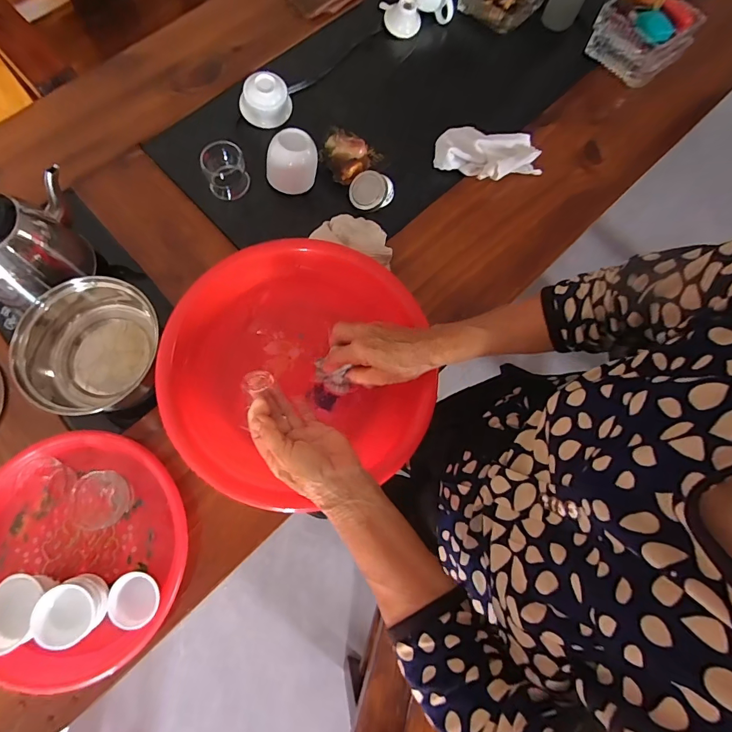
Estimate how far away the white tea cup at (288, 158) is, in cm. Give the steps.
Edge pixels: (292, 127), (292, 196)
Physical span ≈ 10.3 cm
Apparent span = 196 - 127 = 69 px
Focal length ≈ 400 px
Distance = focal length * physical span / apparent span = 400 * 10.3 / 69 = 59.7 cm
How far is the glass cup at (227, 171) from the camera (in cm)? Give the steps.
Edge pixels: (224, 140), (224, 201)
Physical span ≈ 9.2 cm
Apparent span = 201 - 140 = 61 px
Distance = focal length * physical span / apparent span = 400 * 9.2 / 61 = 60.3 cm
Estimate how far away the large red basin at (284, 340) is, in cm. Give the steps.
Edge pixels: (154, 377), (438, 377)
Physical span ≈ 33.8 cm
Apparent span = 438 - 154 = 284 px
Distance = focal length * physical span / apparent span = 400 * 33.8 / 284 = 47.6 cm
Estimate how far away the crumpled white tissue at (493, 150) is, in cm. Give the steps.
Edge pixels: (433, 158), (541, 171)
Physical span ≈ 16.7 cm
Apparent span = sqrt((541 - 433)^2 + (171 - 158)^2) = 109 px
Distance = focal length * physical span / apparent span = 400 * 16.7 / 109 = 61.3 cm
